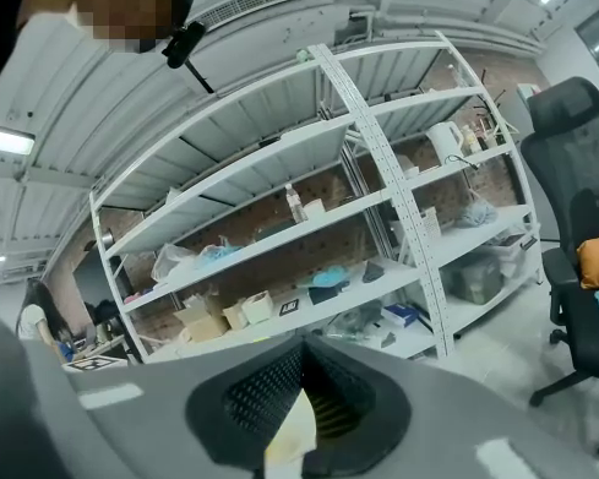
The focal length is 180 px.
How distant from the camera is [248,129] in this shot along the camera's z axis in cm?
121.8

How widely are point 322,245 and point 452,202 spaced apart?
1212mm

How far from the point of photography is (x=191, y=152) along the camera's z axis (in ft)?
3.799

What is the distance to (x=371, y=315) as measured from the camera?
4.003 feet

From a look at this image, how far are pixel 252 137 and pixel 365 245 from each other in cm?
124.3

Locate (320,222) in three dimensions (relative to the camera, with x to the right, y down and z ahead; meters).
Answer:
(0.095, -0.079, 0.837)

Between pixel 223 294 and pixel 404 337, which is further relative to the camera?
pixel 223 294

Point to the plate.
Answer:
(288, 431)

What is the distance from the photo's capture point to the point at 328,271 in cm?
99.1

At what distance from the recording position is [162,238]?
1329 mm

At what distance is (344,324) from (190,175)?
5.609 ft

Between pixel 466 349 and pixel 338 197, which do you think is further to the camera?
pixel 338 197

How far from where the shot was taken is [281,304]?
1128mm

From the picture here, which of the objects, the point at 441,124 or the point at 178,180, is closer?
the point at 441,124

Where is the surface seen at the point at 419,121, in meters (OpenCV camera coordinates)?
(0.881, -0.881, 1.096)

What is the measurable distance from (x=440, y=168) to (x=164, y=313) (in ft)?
8.618

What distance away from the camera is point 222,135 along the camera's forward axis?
1.151 metres

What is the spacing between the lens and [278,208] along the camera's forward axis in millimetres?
1508
